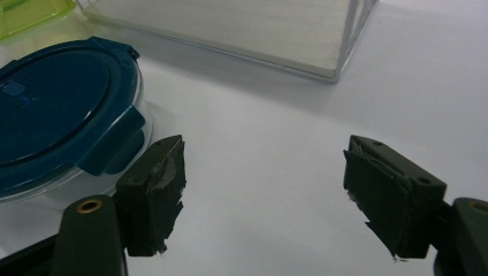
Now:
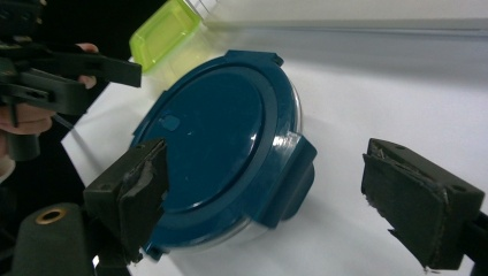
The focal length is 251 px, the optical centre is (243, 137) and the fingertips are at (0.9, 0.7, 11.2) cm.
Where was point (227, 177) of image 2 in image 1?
[61, 134]
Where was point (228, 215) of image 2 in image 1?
[54, 163]
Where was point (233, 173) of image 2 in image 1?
[68, 131]
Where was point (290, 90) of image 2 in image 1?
[135, 74]
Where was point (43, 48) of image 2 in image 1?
out of view
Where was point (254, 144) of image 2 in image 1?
[92, 111]
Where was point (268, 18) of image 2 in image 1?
[145, 24]
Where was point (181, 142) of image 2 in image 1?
[21, 105]
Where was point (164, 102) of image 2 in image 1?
[11, 71]
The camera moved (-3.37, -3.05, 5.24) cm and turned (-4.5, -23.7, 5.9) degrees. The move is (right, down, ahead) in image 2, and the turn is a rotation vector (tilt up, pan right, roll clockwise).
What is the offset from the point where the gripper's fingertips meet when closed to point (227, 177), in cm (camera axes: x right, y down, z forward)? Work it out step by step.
In image 1: (61, 134)
Lens distortion: small
With the camera's turn undone = (61, 134) rotated by (4.5, 23.7, -5.9) degrees = (188, 127)
Parallax in y = 127 − 177 = -50 px
Pixels from centre = 127 − 137 = -10 px
Depth = (focal length × move down − pixels from centre × move ahead) / parallax = (251 × (-3.05) − (-10) × 5.24) / (-50) = (-765.55 − (-52.4)) / (-50) = -713.15 / (-50) = 14.3 cm
Right of the camera = (x − centre x) × depth / focal length = (227 − 243) × 14.3 / 251 = -0.9 cm
Down from the camera = (y − centre y) × depth / focal length = (177 − 137) × 14.3 / 251 = 2.3 cm
Offset = (right, down, depth) − fingertips = (-0.9, 2.3, 14.3) − (0.9, 0.7, 11.2) = (-1.8, 1.6, 3.1) cm
Between the fingers? no
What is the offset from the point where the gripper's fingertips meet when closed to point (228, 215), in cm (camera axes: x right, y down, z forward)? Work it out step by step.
In image 1: (54, 163)
Lens distortion: small
With the camera's turn undone = (54, 163) rotated by (4.5, 23.7, -5.9) degrees = (186, 151)
Parallax in y = 151 − 215 = -64 px
Pixels from centre = 151 − 137 = 14 px
Depth = (focal length × move down − pixels from centre × move ahead) / parallax = (251 × (-3.05) − 14 × 5.24) / (-64) = (-765.55 − 73.36) / (-64) = -838.91 / (-64) = 13.1 cm
Right of the camera = (x − centre x) × depth / focal length = (228 − 243) × 13.1 / 251 = -0.8 cm
Down from the camera = (y − centre y) × depth / focal length = (215 − 137) × 13.1 / 251 = 4.1 cm
Offset = (right, down, depth) − fingertips = (-0.8, 4.1, 13.1) − (0.9, 0.7, 11.2) = (-1.7, 3.4, 1.9) cm
Between the fingers? no
